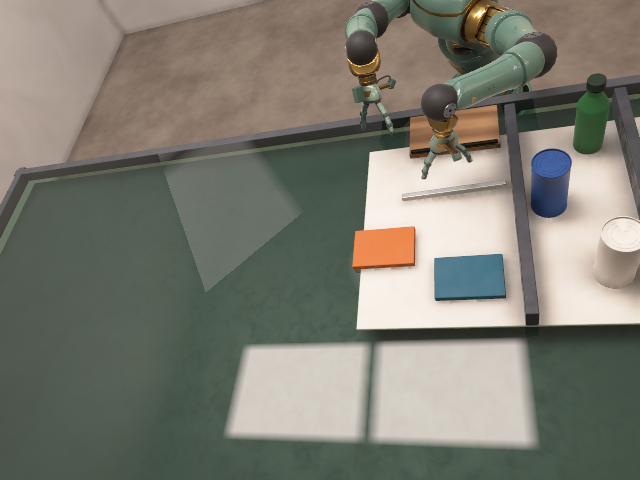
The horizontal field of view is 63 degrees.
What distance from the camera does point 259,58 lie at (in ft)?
9.952

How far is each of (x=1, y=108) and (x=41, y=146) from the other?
286 mm

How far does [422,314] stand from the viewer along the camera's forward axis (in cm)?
101.5

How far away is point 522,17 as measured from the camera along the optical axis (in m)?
1.180

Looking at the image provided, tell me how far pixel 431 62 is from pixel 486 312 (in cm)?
189.6

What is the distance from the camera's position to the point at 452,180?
1.158 m

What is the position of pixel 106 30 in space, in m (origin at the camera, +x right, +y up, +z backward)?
(-1.423, 1.397, -3.510)

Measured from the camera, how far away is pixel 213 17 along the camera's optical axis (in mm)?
3432

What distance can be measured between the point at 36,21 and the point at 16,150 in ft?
2.562

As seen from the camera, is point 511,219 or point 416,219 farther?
point 416,219

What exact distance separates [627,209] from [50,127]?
2973 mm

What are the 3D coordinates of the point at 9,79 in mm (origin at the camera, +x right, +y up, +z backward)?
(-1630, 843, -2765)

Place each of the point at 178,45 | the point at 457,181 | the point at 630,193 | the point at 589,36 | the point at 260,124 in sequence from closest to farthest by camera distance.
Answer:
the point at 630,193 → the point at 457,181 → the point at 589,36 → the point at 260,124 → the point at 178,45

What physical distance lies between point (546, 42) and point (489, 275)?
0.459 metres

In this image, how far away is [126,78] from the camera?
337.1cm

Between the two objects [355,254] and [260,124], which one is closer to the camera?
[355,254]

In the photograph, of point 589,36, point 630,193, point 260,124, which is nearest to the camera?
point 630,193

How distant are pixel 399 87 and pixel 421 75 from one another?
0.394ft

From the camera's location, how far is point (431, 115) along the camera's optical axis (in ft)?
3.123

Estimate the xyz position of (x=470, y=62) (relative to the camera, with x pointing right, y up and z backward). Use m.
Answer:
(0.416, 0.491, -1.457)

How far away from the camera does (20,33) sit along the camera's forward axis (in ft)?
9.359

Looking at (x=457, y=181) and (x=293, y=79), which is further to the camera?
(x=293, y=79)

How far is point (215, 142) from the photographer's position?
1478 millimetres
